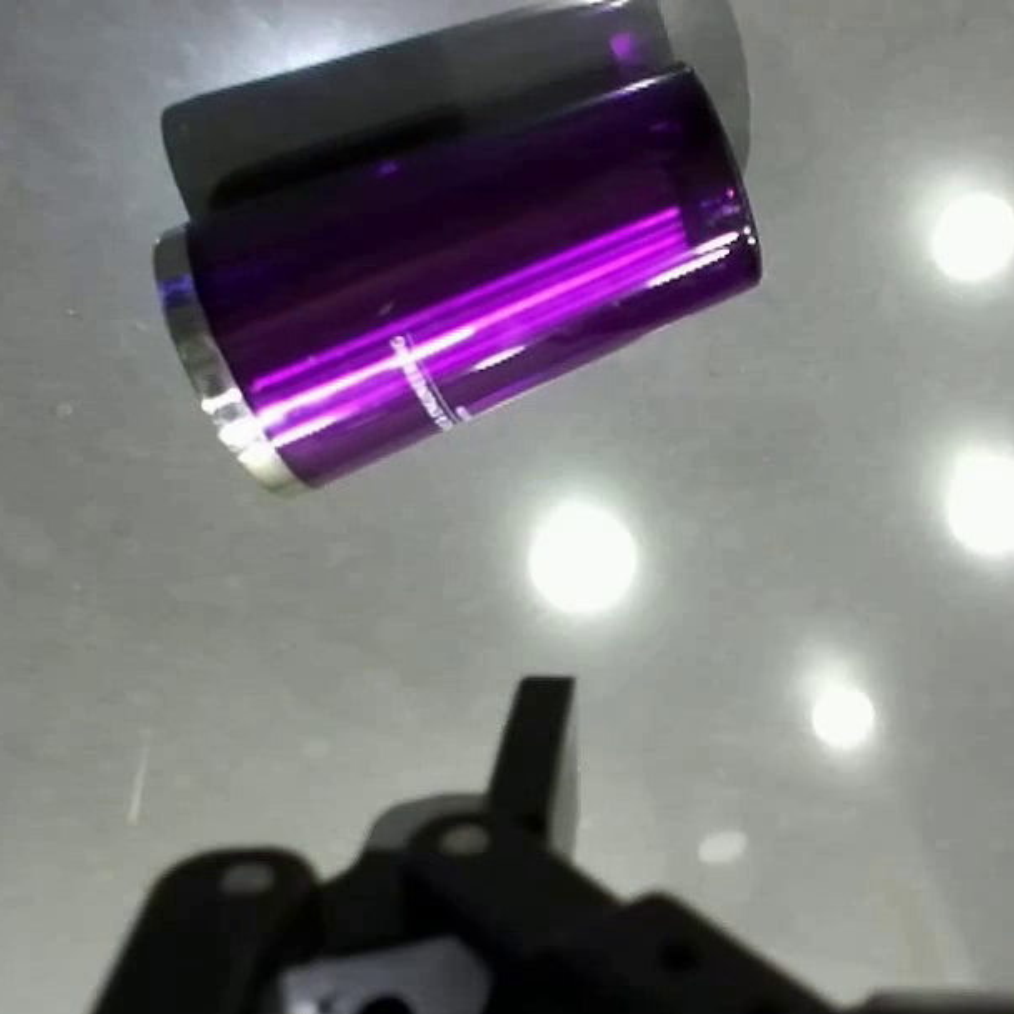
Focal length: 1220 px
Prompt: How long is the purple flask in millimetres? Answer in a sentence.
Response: End to end, the purple flask spans about 156 millimeters.

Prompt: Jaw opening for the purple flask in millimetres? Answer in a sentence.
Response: In reality, the purple flask is 72 millimeters wide.

